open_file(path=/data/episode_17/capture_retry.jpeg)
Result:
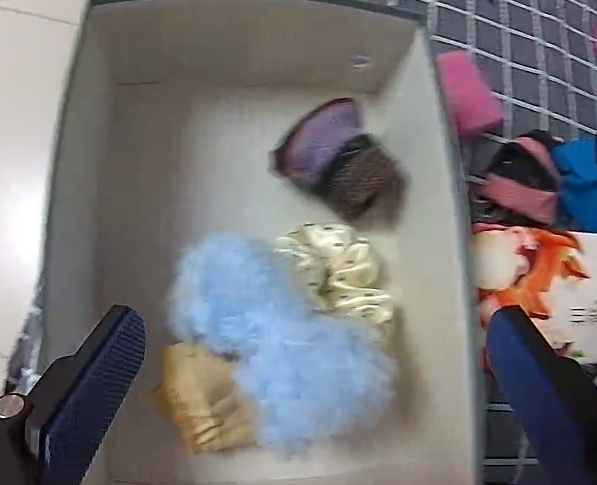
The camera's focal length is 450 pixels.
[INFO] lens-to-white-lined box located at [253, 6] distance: 9 in
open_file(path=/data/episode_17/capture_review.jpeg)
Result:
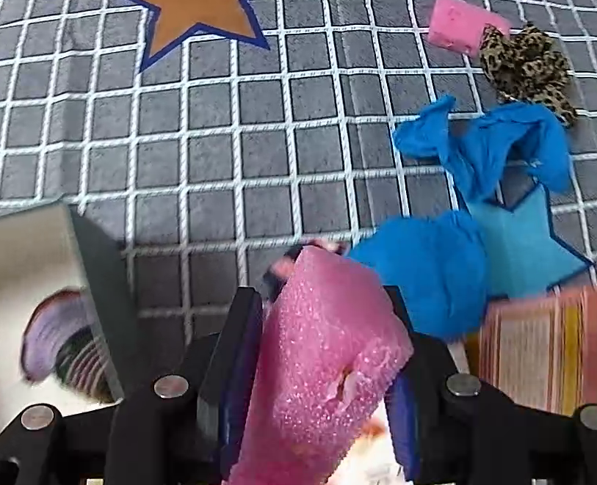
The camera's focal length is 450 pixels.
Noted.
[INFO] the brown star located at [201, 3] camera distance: 13 in
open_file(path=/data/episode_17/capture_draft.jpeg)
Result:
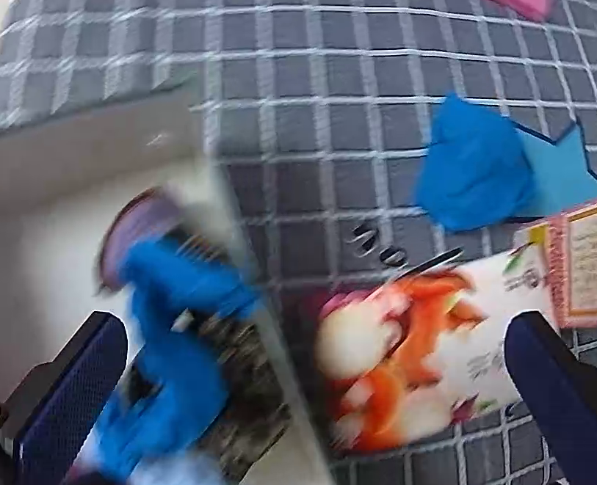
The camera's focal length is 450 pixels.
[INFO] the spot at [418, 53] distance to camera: 13 in
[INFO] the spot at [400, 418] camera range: 9 in
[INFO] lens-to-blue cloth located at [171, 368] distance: 8 in
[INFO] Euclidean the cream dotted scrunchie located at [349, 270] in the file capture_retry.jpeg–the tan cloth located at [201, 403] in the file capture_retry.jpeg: 5 in
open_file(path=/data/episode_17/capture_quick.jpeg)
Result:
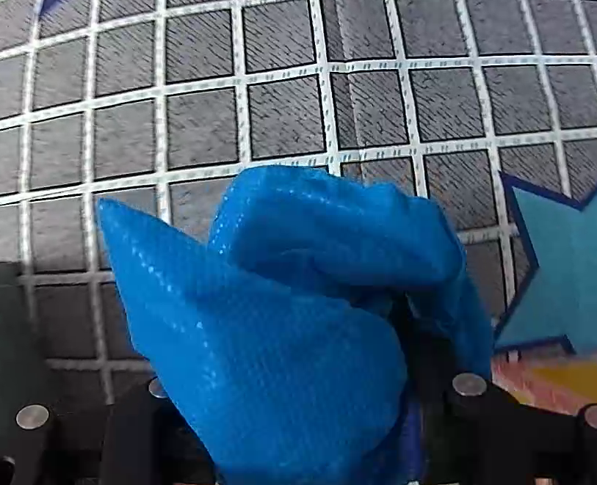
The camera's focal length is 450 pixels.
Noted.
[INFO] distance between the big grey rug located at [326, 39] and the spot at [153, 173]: 4 in
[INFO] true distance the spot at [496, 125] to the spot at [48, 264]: 9 in
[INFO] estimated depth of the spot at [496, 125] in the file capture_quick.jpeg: 8 in
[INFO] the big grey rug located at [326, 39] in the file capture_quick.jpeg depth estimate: 8 in
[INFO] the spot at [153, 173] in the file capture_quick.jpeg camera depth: 8 in
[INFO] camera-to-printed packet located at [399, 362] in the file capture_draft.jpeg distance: 9 in
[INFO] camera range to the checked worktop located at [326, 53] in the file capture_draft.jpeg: 13 in
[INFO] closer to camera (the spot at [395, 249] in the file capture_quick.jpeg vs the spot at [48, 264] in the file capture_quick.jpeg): the spot at [395, 249] in the file capture_quick.jpeg
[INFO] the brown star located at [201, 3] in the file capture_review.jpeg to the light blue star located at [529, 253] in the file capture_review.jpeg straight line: 13 in
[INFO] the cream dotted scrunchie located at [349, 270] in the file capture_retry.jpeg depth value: 11 in
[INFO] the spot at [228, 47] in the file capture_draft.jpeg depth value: 12 in
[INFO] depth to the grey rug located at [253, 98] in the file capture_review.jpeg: 13 in
